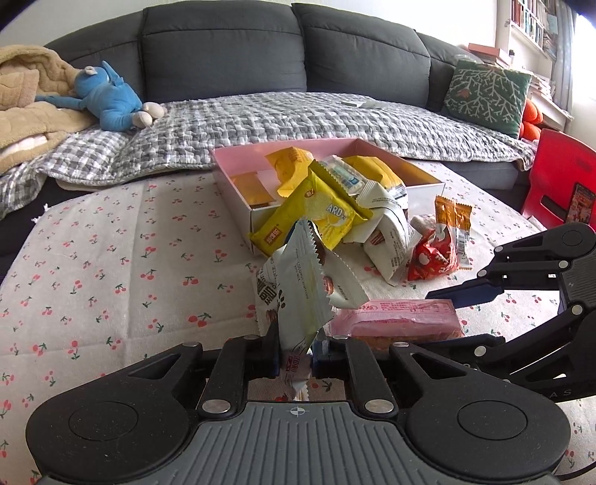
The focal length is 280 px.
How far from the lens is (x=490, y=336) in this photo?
0.123 metres

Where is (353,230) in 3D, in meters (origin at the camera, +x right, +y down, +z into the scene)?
(0.045, -0.023, 0.227)

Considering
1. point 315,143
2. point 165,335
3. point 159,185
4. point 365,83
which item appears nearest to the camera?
point 165,335

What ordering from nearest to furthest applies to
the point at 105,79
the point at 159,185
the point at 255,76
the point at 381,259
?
1. the point at 381,259
2. the point at 159,185
3. the point at 105,79
4. the point at 255,76

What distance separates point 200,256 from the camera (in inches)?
9.98

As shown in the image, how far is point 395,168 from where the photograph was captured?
15.08 inches

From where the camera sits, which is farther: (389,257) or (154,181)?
(154,181)

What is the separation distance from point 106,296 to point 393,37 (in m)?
1.289

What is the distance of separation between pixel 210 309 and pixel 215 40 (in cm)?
91.0

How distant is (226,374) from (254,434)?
29mm

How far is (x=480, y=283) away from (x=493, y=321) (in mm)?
71

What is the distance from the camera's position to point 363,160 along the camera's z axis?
1.142ft

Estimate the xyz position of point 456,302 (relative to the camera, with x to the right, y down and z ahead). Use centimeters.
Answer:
(11.1, 3.1, 17.3)

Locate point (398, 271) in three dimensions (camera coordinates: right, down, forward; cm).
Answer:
(8.8, 1.2, 23.6)

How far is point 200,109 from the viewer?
60.4 cm

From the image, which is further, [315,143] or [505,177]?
[505,177]

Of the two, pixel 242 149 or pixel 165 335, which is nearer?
pixel 165 335

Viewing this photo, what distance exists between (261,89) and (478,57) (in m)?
1.321

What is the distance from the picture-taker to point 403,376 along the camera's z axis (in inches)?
2.98

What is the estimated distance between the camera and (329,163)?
363 mm

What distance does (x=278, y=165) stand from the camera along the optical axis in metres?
0.347

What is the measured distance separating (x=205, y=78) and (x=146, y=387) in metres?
0.916

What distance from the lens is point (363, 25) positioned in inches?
31.56
